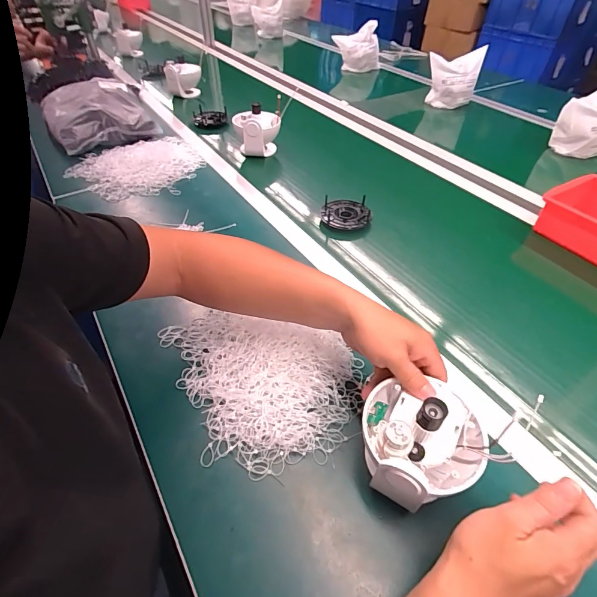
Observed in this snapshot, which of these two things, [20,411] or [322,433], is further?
[322,433]

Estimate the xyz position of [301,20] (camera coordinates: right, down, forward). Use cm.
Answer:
(1.6, -167.4, 221.0)

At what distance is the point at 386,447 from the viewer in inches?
13.11

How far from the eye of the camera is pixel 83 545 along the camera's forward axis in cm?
25.7

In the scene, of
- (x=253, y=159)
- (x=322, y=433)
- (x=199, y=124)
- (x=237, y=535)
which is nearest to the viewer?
(x=237, y=535)

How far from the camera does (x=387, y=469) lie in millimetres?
325

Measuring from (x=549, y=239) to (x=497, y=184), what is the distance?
236 mm

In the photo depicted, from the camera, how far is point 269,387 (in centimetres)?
44.0

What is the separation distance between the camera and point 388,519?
371 mm

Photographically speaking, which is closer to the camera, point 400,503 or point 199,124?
point 400,503

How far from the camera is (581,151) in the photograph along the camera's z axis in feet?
3.066

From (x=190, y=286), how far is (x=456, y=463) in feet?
1.146

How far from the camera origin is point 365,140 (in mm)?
1041

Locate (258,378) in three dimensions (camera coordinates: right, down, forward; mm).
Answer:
(-49, 97, 449)

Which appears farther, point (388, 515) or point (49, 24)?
point (49, 24)

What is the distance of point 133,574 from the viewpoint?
1.007 feet

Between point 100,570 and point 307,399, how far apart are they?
0.247 metres

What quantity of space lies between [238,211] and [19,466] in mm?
628

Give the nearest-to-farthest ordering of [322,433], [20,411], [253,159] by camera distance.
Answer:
[20,411] < [322,433] < [253,159]

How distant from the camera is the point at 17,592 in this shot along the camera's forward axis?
0.195 m

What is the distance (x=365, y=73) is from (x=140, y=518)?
64.40 inches

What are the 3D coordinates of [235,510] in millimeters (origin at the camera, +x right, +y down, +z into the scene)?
(-64, 215, 374)

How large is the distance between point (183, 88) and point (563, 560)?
54.70 inches
